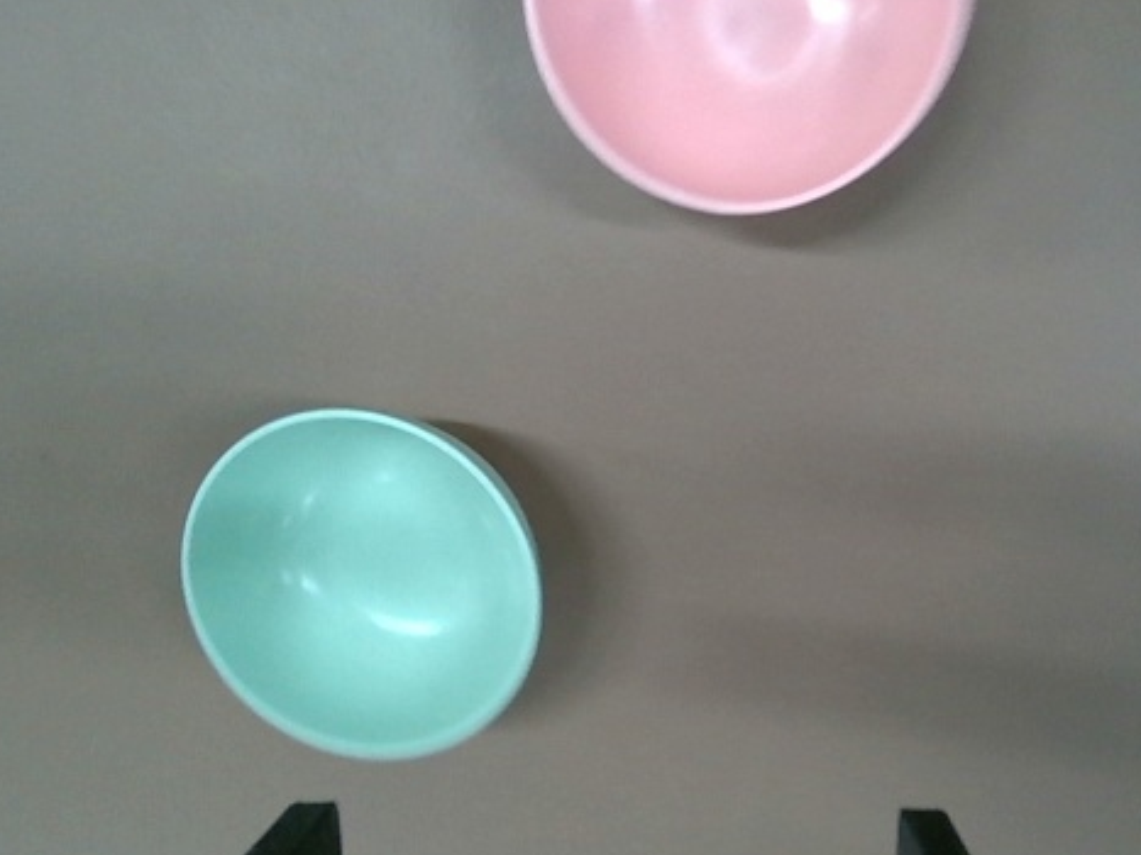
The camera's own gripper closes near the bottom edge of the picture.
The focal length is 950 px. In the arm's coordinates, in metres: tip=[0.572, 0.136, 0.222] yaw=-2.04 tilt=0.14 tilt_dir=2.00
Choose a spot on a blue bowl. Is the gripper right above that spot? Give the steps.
Blue bowl: pixel (360, 555)
Going straight down, the gripper lands at: (706, 507)
Offset right in the picture ~ -0.144 m
Offset up in the picture ~ -0.020 m
Picture right, in the arm's axes = (cos(yaw), sin(yaw)) = (cos(-2.04), sin(-2.04)) = (-0.452, -0.892)
Picture up, in the arm's axes = (-sin(yaw), cos(yaw)) = (0.892, -0.452)
Move = offset right * picture right + offset up * picture up = -0.144 * (-0.452, -0.892) + (-0.020) * (0.892, -0.452) = (0.047, 0.137) m
Goal = tip + move = (0.572, 0.136) + (0.047, 0.137) = (0.619, 0.273) m
Length of the move = sqrt(0.047**2 + 0.137**2) = 0.145 m
Lined up (within 0.02 m)? 0.145 >= 0.02, so no
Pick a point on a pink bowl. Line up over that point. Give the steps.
Pink bowl: pixel (741, 52)
Going straight down, the gripper lands at: (706, 507)
Offset right in the picture ~ 0.016 m
Offset up in the picture ~ 0.168 m
Picture right, in the arm's axes = (cos(yaw), sin(yaw)) = (cos(-2.04), sin(-2.04)) = (-0.452, -0.892)
Picture up, in the arm's axes = (-sin(yaw), cos(yaw)) = (0.892, -0.452)
Move = offset right * picture right + offset up * picture up = 0.016 * (-0.452, -0.892) + 0.168 * (0.892, -0.452) = (0.143, -0.090) m
Goal = tip + move = (0.572, 0.136) + (0.143, -0.090) = (0.715, 0.046) m
Length of the move = sqrt(0.143**2 + (-0.090)**2) = 0.169 m
Already lined up (within 0.02 m)? 0.169 >= 0.02, so no
